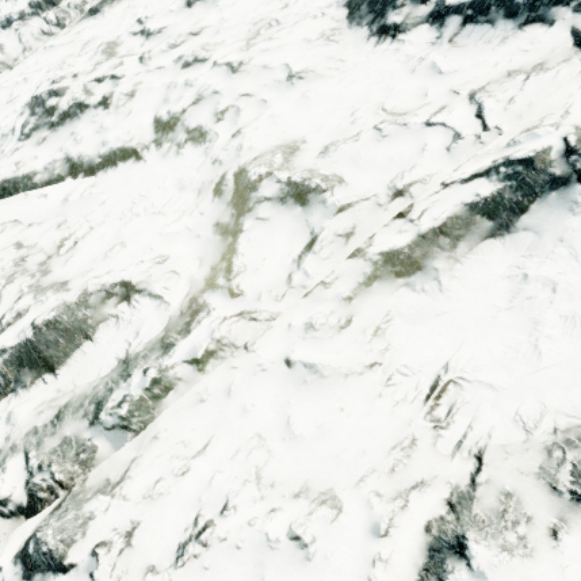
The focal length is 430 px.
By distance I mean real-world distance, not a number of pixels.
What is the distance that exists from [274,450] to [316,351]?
0.61 m

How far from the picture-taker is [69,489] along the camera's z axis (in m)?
2.74

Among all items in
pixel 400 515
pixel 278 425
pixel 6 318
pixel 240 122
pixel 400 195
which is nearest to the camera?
pixel 400 515

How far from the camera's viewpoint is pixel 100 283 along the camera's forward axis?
133 inches

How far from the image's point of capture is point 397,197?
3.08 meters

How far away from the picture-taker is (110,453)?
281 cm

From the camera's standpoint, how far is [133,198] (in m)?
3.94

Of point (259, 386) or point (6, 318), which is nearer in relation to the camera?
point (259, 386)

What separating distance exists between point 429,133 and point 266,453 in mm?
2437

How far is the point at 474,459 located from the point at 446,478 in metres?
0.17

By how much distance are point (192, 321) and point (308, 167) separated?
143cm

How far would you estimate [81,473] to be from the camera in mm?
2777

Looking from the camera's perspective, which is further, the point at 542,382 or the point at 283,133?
the point at 283,133

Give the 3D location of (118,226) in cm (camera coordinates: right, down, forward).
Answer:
(-157, -58, 376)

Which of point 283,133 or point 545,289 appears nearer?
point 545,289

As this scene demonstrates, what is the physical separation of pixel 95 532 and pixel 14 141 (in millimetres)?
4515

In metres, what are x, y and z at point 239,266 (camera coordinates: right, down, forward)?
(-0.37, -0.18, 3.03)

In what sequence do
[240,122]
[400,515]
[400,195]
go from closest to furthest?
[400,515] → [400,195] → [240,122]

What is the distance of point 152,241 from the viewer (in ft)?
11.6

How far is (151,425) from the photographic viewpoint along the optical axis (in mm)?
2821

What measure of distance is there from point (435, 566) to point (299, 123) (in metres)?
3.14

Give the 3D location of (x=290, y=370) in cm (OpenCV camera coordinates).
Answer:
(-1, 48, 268)

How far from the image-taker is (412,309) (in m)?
2.72
